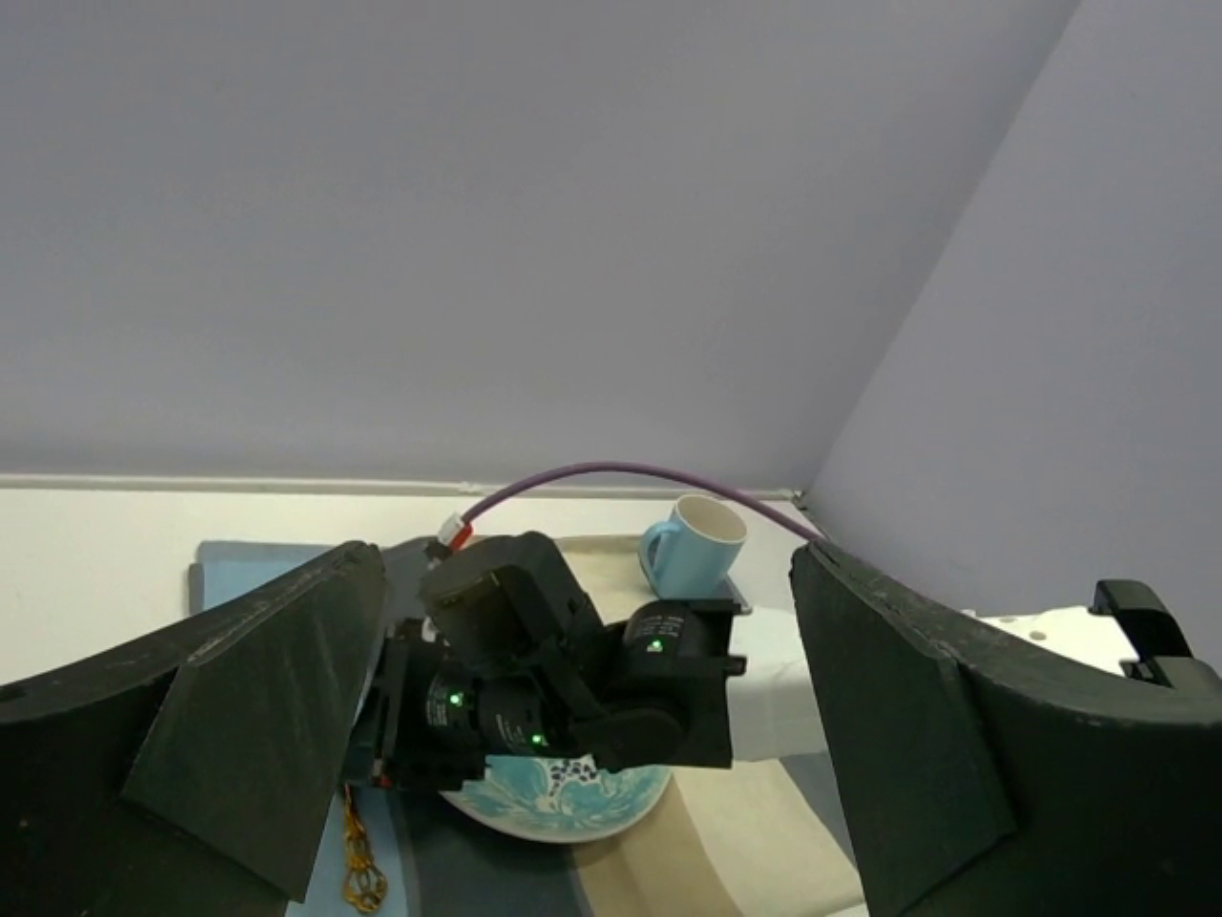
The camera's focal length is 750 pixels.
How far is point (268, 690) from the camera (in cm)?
10.3
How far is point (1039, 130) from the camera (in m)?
0.865
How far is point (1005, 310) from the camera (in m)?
0.902
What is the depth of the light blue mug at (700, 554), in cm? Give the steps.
Actual size ≈ 9.1 cm
Edges: (649, 529), (728, 568)
Apparent size = √((728 − 649)² + (568 − 529)²) = 88 px
Distance = focal length × actual size ÷ apparent size = 750 × 9.1 ÷ 88 = 77.6 cm
